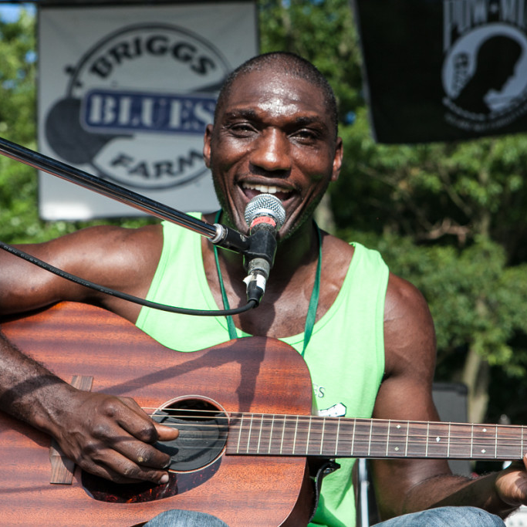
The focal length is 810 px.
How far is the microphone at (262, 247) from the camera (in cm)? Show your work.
Edges: (260, 194), (260, 301)
Actual size across the line of sight ≈ 27.0 cm
Size in pixels = 301 - 194 = 107 px
Distance from the camera = focal length × actual size / size in pixels = 810 × 27.0 / 107 = 204.4 cm
